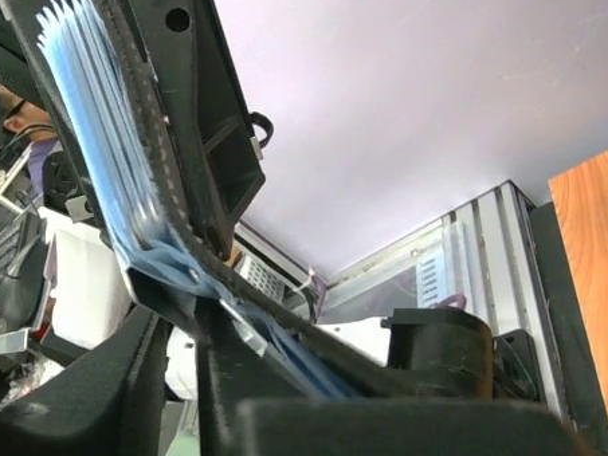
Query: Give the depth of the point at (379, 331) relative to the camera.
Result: approx. 0.45 m
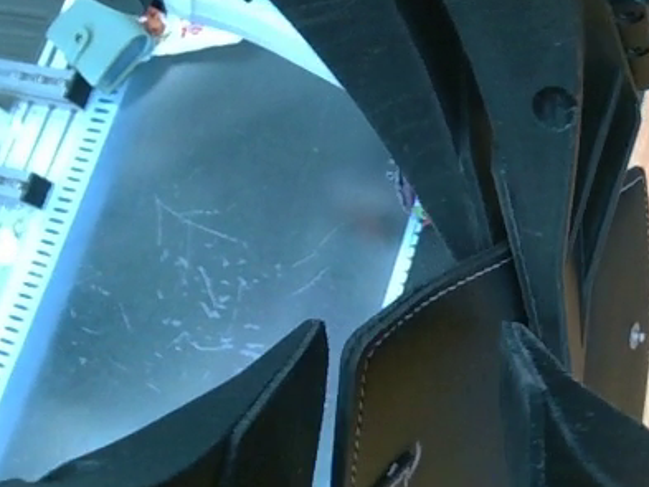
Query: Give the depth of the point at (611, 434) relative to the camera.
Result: approx. 0.08 m
